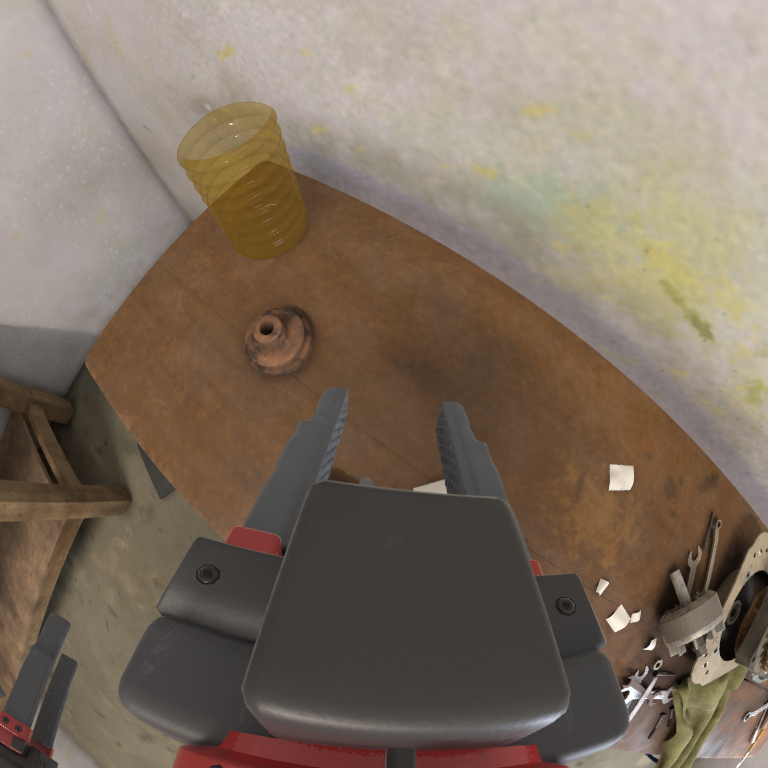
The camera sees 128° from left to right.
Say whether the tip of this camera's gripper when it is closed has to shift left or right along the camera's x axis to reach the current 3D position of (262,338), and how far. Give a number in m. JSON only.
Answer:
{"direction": "left", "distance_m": 0.101}

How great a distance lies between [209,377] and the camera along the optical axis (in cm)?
29.0

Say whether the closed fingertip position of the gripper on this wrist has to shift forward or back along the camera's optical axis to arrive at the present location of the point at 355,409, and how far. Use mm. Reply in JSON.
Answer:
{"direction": "forward", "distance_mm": 111}

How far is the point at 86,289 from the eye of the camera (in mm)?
837

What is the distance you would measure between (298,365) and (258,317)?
0.06 metres

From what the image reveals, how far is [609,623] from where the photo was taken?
22.0 centimetres

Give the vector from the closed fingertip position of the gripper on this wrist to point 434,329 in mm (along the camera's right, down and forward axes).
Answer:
(40, -60, 127)

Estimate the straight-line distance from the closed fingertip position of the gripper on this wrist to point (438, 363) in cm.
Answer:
13.0

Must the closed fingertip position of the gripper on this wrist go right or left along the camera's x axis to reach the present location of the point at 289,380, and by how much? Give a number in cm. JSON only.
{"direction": "left", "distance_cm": 8.5}

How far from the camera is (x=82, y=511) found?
642 millimetres

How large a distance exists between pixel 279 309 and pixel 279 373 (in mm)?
56

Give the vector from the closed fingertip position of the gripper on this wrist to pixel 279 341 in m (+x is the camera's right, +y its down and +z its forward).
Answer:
(-0.089, -0.047, 0.100)

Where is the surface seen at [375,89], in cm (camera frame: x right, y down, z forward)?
(-0.7, -25.9, 22.4)

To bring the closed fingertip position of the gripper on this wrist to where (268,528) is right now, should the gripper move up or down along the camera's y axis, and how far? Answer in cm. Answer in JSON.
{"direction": "down", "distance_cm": 2.2}

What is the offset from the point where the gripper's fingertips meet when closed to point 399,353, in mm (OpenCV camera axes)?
(9, -39, 122)

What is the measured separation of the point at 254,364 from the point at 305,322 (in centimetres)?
5.7

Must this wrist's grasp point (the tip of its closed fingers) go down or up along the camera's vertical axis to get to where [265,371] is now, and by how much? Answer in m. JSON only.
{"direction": "up", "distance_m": 0.024}

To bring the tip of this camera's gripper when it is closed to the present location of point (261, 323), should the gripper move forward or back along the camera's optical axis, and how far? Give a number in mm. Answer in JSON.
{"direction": "forward", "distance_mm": 95}

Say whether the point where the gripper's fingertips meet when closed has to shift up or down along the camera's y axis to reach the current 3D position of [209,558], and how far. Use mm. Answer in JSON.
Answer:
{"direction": "down", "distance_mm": 20}

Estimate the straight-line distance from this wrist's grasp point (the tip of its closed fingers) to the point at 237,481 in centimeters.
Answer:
17.7
